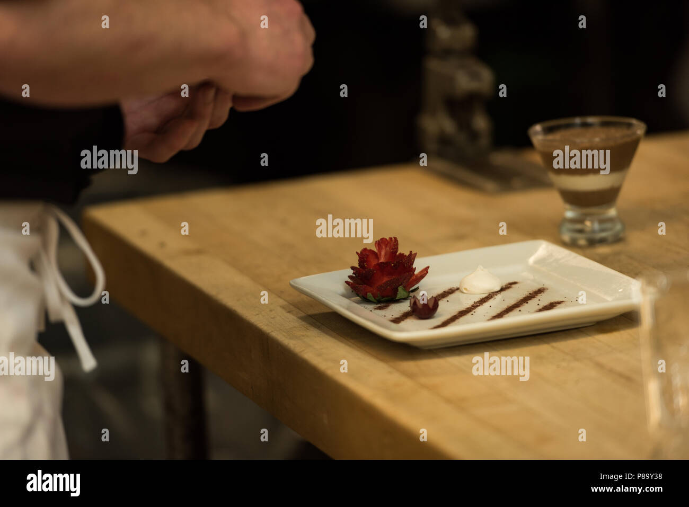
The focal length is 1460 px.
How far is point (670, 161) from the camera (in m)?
1.506
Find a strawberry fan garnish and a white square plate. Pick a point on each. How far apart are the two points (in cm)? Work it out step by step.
Strawberry fan garnish: at (385, 273), depth ≈ 105.5 cm
White square plate: at (479, 322), depth ≈ 98.6 cm
Offset in the image plane ≈ 7.0 cm
Depth offset = 105.5 - 98.6 = 6.9 cm
Total distance = √(offset in the image plane² + depth offset²) = √(7.0² + 6.9²) = 9.8 cm
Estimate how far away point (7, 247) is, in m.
1.033
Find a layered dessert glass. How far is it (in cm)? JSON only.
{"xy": [588, 171], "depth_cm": 120.5}
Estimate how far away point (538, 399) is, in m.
0.931
